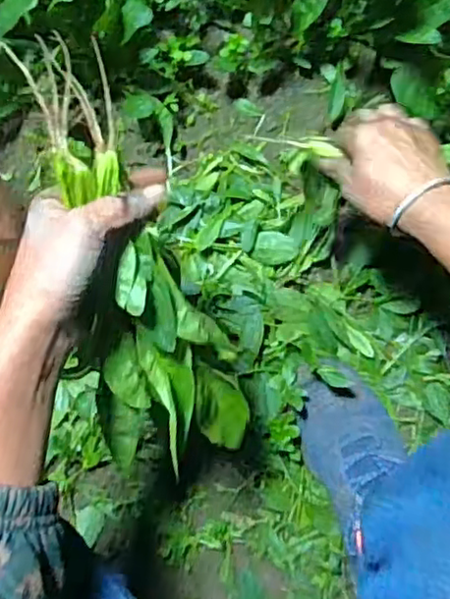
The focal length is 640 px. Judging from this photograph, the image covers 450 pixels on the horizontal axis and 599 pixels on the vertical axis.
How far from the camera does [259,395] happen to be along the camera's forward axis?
0.694 m

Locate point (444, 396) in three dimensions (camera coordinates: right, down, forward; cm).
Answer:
(23.0, 9.5, 71.0)

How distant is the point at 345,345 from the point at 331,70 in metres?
0.319

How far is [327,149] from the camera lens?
21.20 inches

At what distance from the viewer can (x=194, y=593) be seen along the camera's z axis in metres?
0.699

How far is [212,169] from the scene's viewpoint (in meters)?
0.716

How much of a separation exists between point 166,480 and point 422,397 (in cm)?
28.2

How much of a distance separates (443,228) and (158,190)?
200 mm

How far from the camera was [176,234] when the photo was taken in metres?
0.681

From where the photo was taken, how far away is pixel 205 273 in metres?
0.690

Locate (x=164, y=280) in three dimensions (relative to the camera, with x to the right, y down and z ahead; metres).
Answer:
(-0.039, -0.015, 0.417)

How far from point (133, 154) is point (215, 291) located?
19.0 centimetres

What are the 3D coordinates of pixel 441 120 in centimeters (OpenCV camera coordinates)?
(25.1, -21.0, 72.7)

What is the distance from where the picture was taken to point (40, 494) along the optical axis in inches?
14.57

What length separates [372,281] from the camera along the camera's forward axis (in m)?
0.706

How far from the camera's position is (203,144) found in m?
0.732

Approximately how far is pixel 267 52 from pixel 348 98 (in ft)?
0.371
